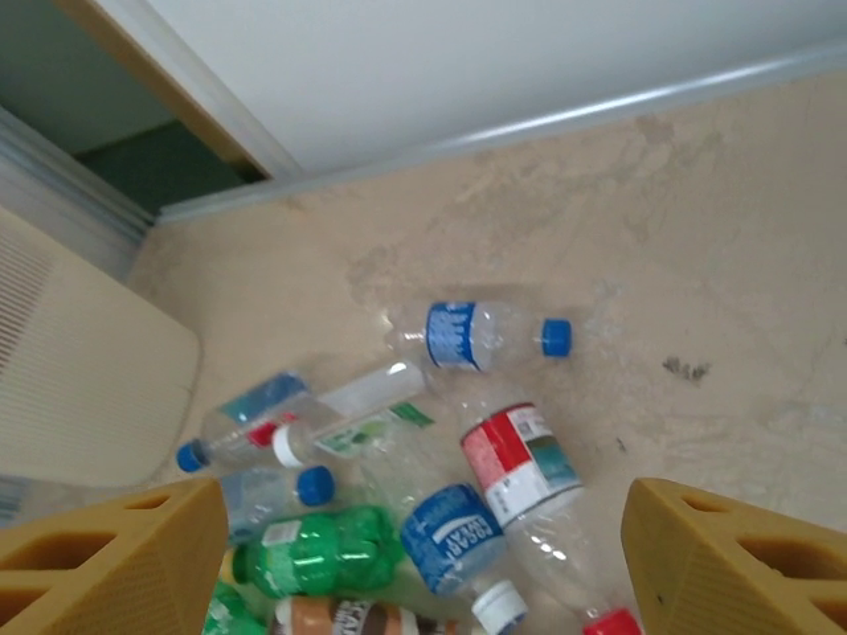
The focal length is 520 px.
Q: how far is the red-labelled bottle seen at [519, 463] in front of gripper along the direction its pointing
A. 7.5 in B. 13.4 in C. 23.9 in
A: A
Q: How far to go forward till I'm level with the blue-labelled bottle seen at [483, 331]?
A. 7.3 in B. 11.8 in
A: B
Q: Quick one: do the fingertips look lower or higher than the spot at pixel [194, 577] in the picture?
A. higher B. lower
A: A
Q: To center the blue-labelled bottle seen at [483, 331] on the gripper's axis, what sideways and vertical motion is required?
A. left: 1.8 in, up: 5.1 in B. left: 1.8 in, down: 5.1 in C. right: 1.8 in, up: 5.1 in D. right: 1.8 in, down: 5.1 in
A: D
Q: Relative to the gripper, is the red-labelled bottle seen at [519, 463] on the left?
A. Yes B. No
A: B
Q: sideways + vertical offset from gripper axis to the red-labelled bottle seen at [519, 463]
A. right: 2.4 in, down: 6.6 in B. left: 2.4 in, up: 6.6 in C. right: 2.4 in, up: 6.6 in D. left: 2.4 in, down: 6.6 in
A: A
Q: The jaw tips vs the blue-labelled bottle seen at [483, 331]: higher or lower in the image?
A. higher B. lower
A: B
